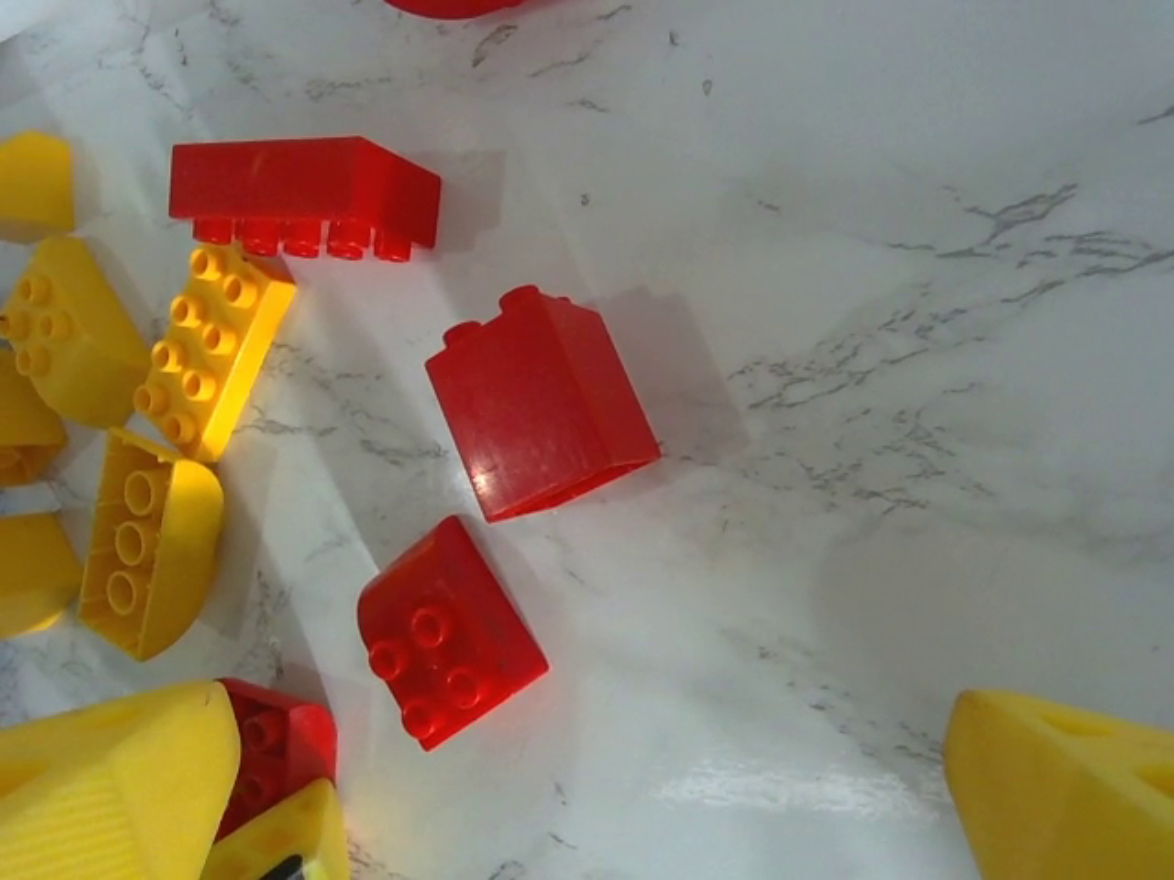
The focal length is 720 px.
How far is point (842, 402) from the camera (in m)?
0.151
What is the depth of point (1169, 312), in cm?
12.8
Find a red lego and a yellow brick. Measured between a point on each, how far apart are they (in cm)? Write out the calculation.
Red lego: pixel (454, 651), depth ≈ 16.8 cm
Yellow brick: pixel (233, 301), depth ≈ 20.4 cm
Difference in the image plane ≈ 11.3 cm
Depth difference = 20.4 − 16.8 = 3.6 cm
Distance = √(difference in the image plane² + depth difference²) = √(11.3² + 3.6²) = 11.9 cm
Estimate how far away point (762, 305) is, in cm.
15.7
